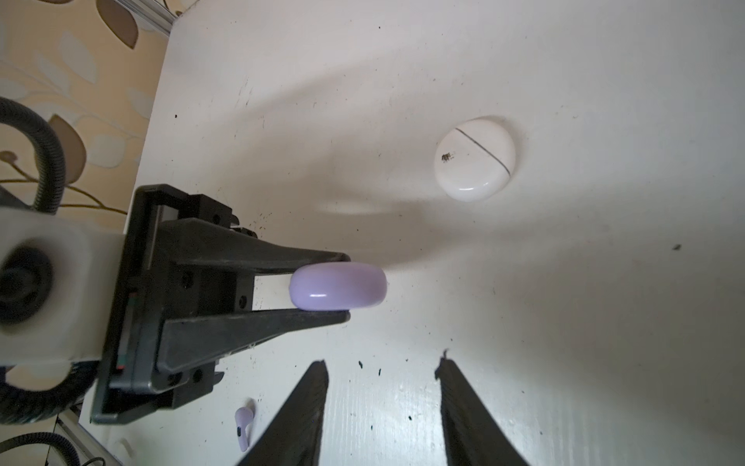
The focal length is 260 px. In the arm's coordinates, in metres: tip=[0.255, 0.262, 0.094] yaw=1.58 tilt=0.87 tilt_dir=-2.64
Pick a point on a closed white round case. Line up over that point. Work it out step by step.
Closed white round case: at (475, 158)
Where the gripper would land: (444, 345)
Gap right in the image ≈ 0.034 m
Gap up in the image ≈ 0.102 m
Image right, in the arm's axes = (cos(yaw), sin(yaw)) = (cos(1.58), sin(1.58)) = (-0.009, 1.000)
Image up, in the arm's axes = (-sin(yaw), cos(yaw)) = (-1.000, -0.009)
Move = gap right · image right + gap up · image up = 0.034 · (-0.009, 1.000) + 0.102 · (-1.000, -0.009) = (-0.102, 0.033) m
Goal = tip + move = (0.255, 0.262) + (-0.102, 0.033) = (0.153, 0.295) m
Distance to move = √((-0.102)² + 0.033²) = 0.107 m
Lined up before moving (within 0.02 m)? 0.107 ≥ 0.02, so no
